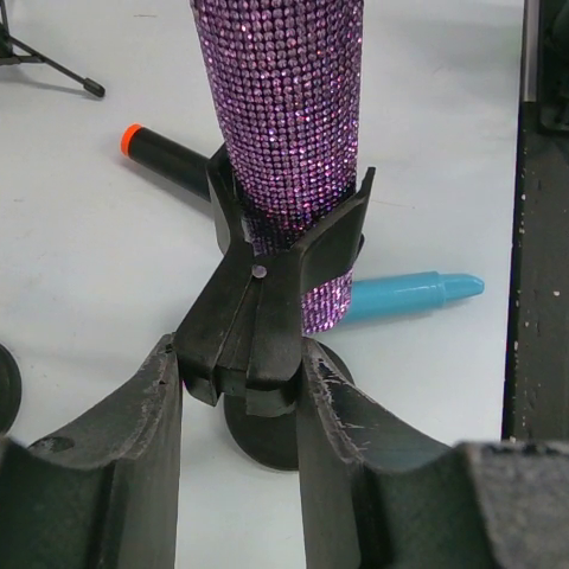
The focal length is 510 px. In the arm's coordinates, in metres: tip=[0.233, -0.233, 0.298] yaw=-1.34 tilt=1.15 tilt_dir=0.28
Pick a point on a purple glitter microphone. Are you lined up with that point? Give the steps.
Purple glitter microphone: pixel (280, 44)
Going straight down, the gripper lands at: (245, 350)
Gap right in the picture ≈ 0.015 m
Gap up in the picture ≈ 0.059 m
Picture right, in the arm's axes = (cos(yaw), sin(yaw)) = (cos(-1.34), sin(-1.34)) = (0.229, -0.973)
Picture up, in the arm's axes = (-sin(yaw), cos(yaw)) = (0.973, 0.229)
Move = gap right * picture right + gap up * picture up = 0.015 * (0.229, -0.973) + 0.059 * (0.973, 0.229) = (0.061, -0.001) m
New position = tip + move = (0.233, -0.233) + (0.061, -0.001) = (0.294, -0.234) m
Length of the move = sqrt(0.061^2 + (-0.001)^2) = 0.061 m
Lined up (within 0.02 m)? 0.061 >= 0.02, so no
